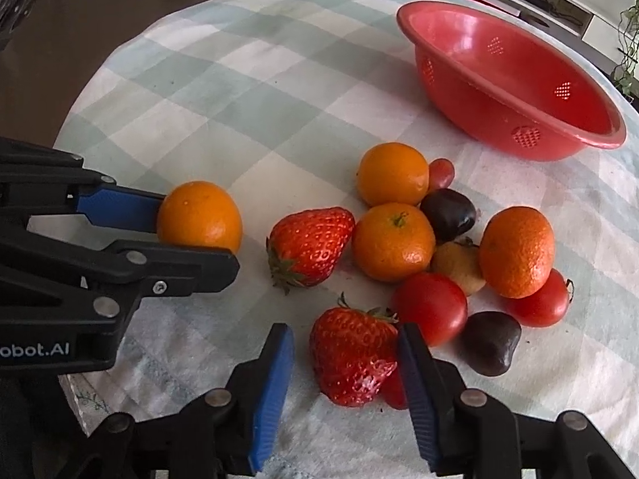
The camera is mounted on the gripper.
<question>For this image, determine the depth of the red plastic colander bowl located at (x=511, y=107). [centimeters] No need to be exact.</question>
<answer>Approximately 16 cm</answer>
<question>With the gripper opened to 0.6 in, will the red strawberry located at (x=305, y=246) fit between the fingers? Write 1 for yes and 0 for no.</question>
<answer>0</answer>
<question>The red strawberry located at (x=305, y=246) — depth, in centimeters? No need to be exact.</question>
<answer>Approximately 14 cm</answer>
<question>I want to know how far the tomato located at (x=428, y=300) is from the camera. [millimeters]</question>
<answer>Approximately 138 mm</answer>
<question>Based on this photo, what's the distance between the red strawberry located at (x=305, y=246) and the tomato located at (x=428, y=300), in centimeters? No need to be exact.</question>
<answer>Approximately 5 cm</answer>
